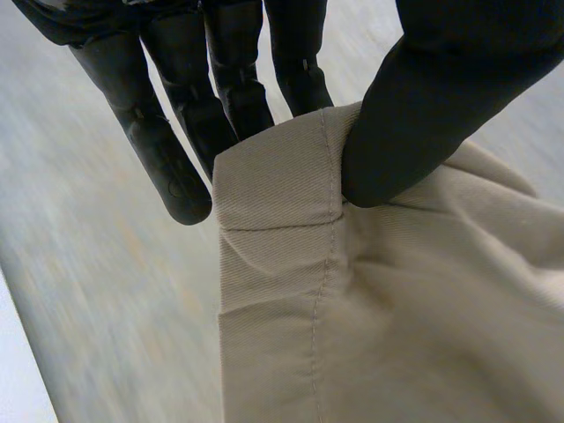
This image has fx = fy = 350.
Query: Length of the straight line joining the point at (67, 405) and the point at (130, 376)? (in mm)
Result: It comes to 108 millimetres.
Query: depth of the point at (67, 405)
(in mm)
Result: It's roughly 556 millimetres from the lens.
Query: camera to the point at (75, 329) distance pls
(in mm)
Result: Roughly 589 millimetres.
Query: Which is closer: the point at (127, 187), the point at (137, 357)?
Result: It's the point at (137, 357).
Query: Give the depth of the point at (130, 376) relative to the camera. (in mm)
Result: 565 millimetres.
